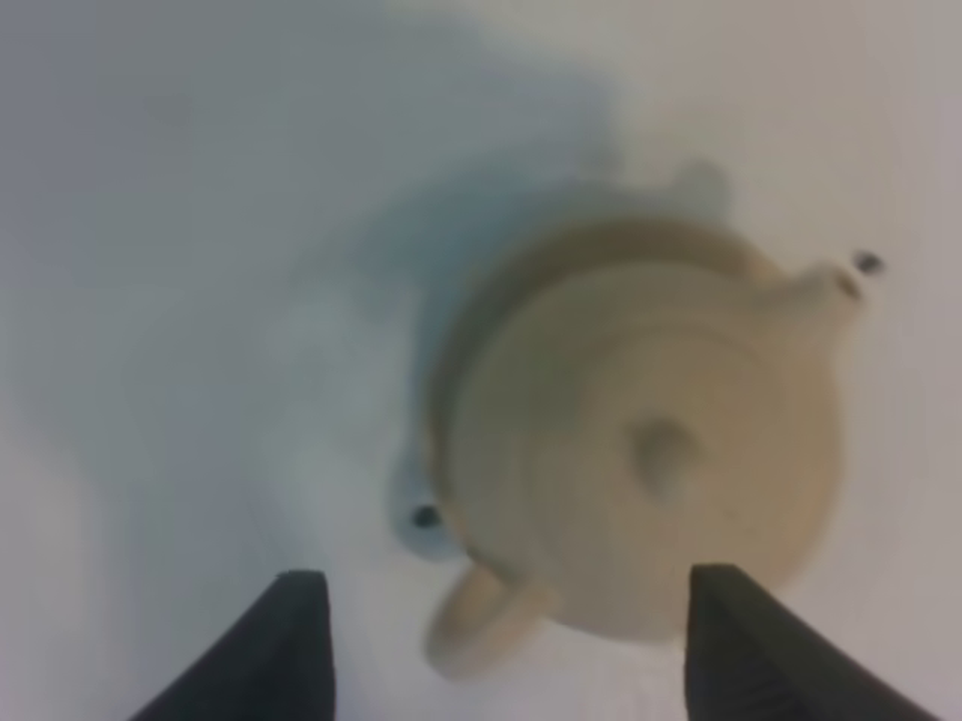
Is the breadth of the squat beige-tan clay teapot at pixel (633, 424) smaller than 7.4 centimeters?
no

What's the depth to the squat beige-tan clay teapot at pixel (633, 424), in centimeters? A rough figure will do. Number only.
20

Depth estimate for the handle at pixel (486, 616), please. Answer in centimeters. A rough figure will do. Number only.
22

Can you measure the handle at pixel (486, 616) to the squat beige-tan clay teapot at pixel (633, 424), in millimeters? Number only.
59

